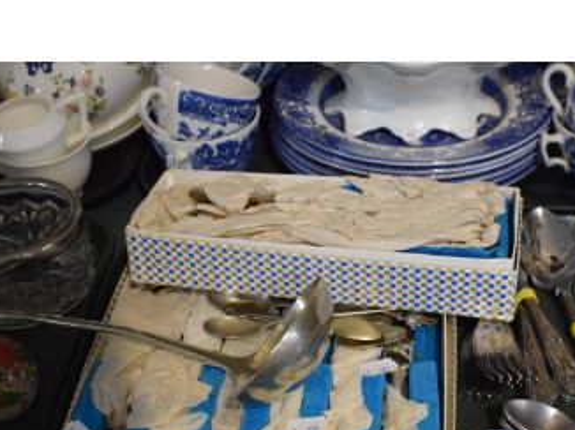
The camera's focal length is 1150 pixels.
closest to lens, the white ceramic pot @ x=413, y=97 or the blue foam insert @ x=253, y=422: blue foam insert
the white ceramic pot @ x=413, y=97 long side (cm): 14.5
